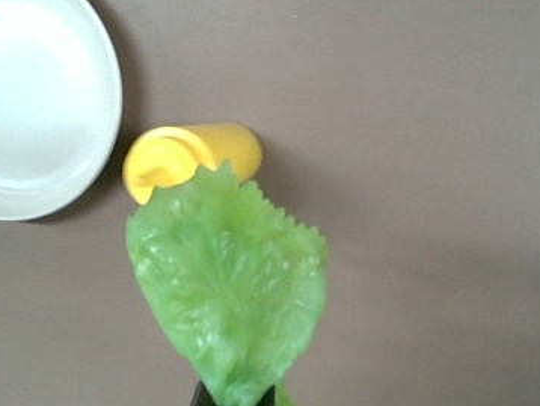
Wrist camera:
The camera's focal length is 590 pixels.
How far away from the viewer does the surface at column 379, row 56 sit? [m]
roughly 0.411 m

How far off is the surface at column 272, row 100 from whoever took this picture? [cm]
roughly 42.9 cm

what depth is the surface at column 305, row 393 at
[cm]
roughly 46.5 cm

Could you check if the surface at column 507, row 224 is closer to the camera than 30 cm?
no

